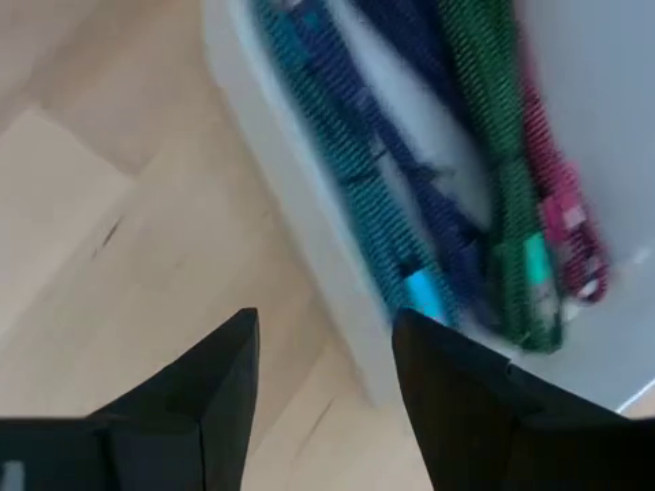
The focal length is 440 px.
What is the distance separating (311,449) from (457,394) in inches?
4.21

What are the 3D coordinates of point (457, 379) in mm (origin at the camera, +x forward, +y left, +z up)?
(76, -22, -23)

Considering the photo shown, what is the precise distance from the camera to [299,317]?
165mm

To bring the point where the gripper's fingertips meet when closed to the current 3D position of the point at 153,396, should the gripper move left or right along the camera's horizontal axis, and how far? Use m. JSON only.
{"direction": "left", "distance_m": 0.026}

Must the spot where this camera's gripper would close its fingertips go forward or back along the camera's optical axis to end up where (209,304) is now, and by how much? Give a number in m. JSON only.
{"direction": "forward", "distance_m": 0.044}

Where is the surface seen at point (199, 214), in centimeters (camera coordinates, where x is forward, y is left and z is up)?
(15.3, 4.5, 1.1)

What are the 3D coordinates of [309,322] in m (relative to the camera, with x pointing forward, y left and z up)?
(0.166, 0.007, -0.029)

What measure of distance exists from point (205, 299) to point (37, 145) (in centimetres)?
7.4

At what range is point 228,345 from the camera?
8.0 centimetres

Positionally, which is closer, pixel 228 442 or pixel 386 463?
pixel 228 442

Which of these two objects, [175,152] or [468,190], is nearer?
[175,152]

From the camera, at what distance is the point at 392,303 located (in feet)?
0.523

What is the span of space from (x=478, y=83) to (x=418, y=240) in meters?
0.061

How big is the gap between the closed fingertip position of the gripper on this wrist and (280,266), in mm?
58

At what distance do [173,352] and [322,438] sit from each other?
6.6 centimetres

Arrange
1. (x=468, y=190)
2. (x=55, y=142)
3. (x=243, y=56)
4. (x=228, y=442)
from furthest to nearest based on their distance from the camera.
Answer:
(x=468, y=190), (x=243, y=56), (x=55, y=142), (x=228, y=442)

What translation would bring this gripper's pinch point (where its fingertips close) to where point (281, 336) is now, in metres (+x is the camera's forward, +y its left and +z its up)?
(0.053, 0.018, -0.014)

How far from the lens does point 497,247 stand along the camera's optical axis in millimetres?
169

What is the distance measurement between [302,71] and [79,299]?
10.7cm

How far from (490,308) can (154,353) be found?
0.404 ft

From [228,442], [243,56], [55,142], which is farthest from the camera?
[243,56]

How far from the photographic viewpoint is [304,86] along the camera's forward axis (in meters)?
0.154

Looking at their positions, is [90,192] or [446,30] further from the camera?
[446,30]

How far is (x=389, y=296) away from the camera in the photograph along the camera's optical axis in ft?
0.523

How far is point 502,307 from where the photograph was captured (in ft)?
0.555

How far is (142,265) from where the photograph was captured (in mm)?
145

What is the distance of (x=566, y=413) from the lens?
61 millimetres
